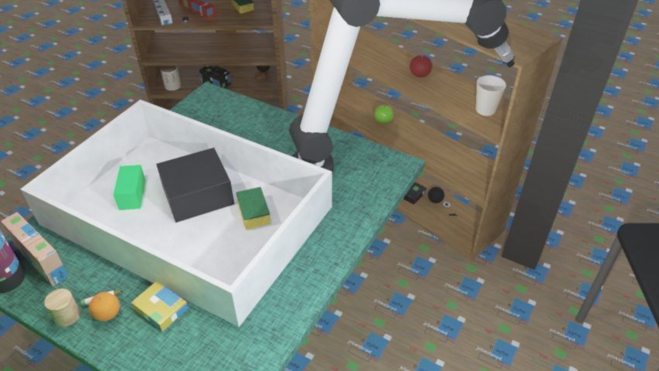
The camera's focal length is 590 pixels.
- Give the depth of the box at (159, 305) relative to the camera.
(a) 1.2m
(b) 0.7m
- a
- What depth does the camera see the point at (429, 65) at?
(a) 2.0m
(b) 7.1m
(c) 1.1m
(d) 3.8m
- a
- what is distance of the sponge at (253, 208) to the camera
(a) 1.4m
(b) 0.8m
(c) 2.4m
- a
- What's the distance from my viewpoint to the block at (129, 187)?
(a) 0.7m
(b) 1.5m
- b
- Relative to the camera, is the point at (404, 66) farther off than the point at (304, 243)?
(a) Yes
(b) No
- a
